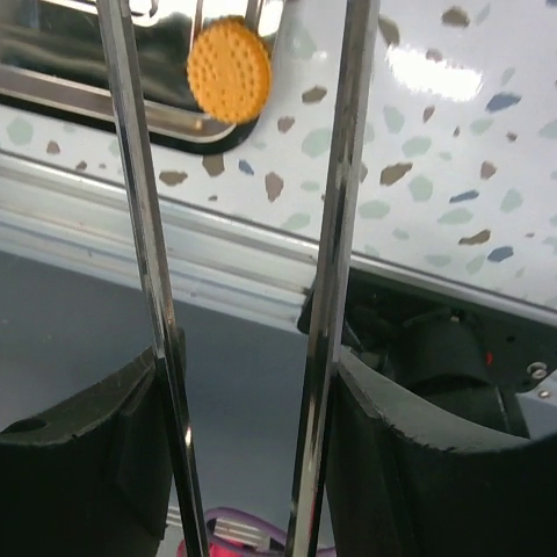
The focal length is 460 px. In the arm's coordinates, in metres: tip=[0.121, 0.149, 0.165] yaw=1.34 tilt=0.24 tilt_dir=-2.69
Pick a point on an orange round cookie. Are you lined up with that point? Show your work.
Orange round cookie: at (231, 78)
Spot straight below the gripper: (291, 144)
Error right in the picture: about -0.030 m
Error up in the picture: about 0.043 m
Picture right, in the arm's axes = (cos(yaw), sin(yaw)) = (cos(1.34), sin(1.34)) = (0.229, 0.973)
Picture up, in the arm's axes = (-sin(yaw), cos(yaw)) = (-0.973, 0.229)
Move = error right * picture right + error up * picture up = -0.030 * (0.229, 0.973) + 0.043 * (-0.973, 0.229) = (-0.049, -0.019) m
Target = tip + move = (0.121, 0.149) + (-0.049, -0.019) = (0.072, 0.130) m
Distance to move = sqrt((-0.049)^2 + (-0.019)^2) = 0.053 m
Lined up (within 0.02 m)? 0.053 >= 0.02, so no
